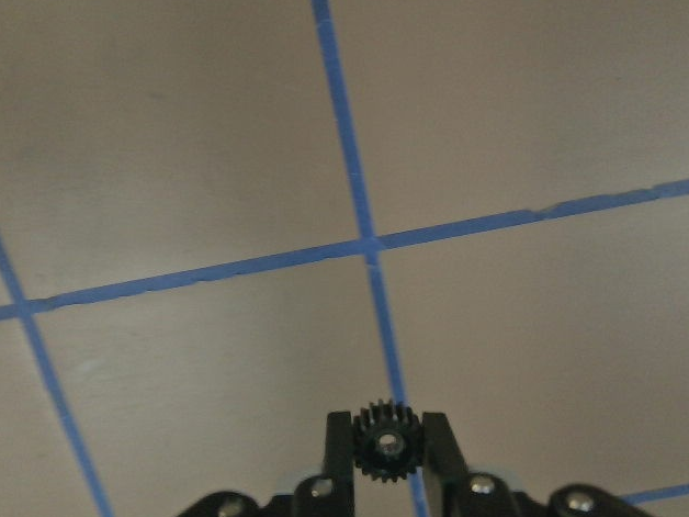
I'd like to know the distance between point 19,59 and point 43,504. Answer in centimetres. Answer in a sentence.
In the real scene, point 19,59 and point 43,504 are separated by 32.3 cm, point to point.
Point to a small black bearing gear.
385,441
